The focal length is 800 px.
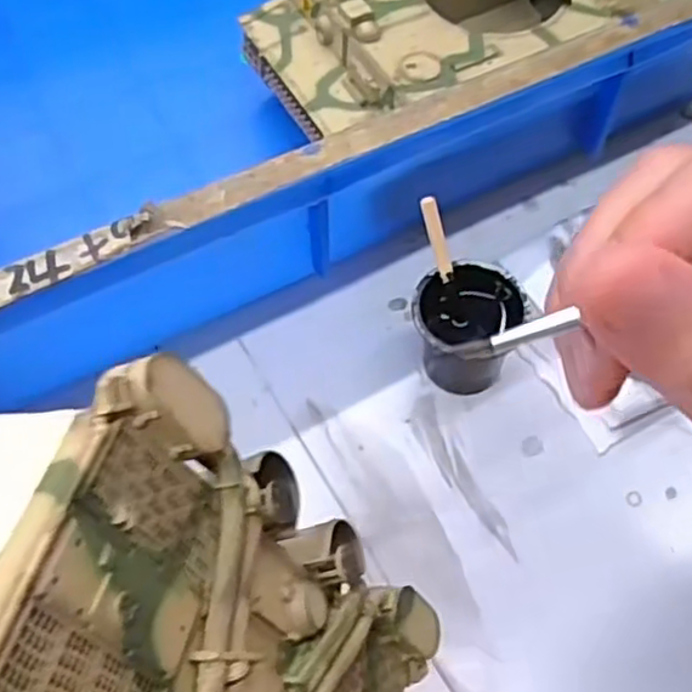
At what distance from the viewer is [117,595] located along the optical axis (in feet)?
0.346

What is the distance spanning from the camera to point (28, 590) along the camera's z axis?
96 mm

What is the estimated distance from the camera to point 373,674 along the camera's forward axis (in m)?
0.152

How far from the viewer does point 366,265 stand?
30.8cm

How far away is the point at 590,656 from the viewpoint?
9.12 inches

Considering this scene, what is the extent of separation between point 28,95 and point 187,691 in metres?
0.312

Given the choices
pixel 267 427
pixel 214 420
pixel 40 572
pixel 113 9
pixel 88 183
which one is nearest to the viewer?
pixel 40 572

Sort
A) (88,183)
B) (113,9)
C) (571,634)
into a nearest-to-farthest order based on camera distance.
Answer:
1. (571,634)
2. (88,183)
3. (113,9)

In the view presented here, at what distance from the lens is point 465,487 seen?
10.33 inches

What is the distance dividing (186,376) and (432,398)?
6.67 inches

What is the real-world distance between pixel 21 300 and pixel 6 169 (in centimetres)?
13.8

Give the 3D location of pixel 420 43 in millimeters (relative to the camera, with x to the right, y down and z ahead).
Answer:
(27, -111, 287)

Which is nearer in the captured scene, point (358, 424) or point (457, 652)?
point (457, 652)

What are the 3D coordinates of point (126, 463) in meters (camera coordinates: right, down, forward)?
(-0.030, 0.016, 0.112)

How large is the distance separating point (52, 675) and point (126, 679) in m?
0.012

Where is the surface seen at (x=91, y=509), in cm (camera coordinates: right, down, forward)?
(-3.3, 2.1, 10.6)

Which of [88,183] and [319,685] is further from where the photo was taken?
[88,183]

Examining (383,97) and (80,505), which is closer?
(80,505)

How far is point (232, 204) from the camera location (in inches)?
9.01

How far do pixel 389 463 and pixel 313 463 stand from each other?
0.082 feet

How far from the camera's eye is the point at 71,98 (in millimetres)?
356

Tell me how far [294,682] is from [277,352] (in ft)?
0.557

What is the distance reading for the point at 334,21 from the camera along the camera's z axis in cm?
29.7
